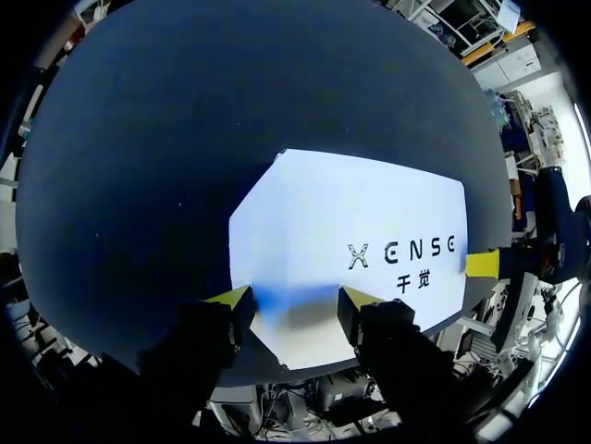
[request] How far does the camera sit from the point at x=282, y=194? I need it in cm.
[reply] The camera is 11.0 cm from the point at x=282, y=194.
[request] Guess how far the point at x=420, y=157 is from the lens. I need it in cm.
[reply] About 18.3 cm from the camera.
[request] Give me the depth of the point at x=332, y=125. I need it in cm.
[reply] It's 15.9 cm away.
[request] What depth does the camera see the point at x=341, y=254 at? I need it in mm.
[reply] Roughly 116 mm from the viewpoint.
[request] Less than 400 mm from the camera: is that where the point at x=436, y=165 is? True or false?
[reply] True.
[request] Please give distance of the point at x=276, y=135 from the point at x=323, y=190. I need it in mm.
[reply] Just about 69 mm.
